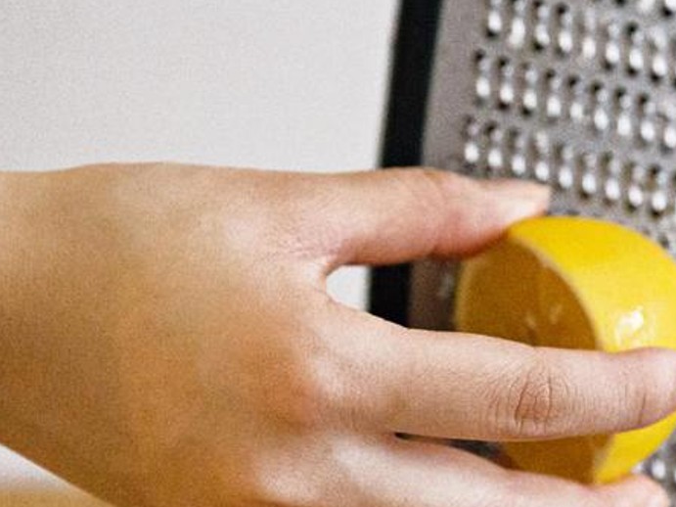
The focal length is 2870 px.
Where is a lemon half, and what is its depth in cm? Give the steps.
Location: (580, 315)
Edges: (544, 215), (633, 467)
Apparent size = √((633 − 544)² + (467 − 215)²) = 267 px
Actual size ≈ 5.6 cm
Distance = focal length × actual size / apparent size = 2870 × 5.6 / 267 = 60.2 cm
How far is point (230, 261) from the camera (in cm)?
56.8
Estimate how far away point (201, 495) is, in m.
0.580
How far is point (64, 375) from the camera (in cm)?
58.2
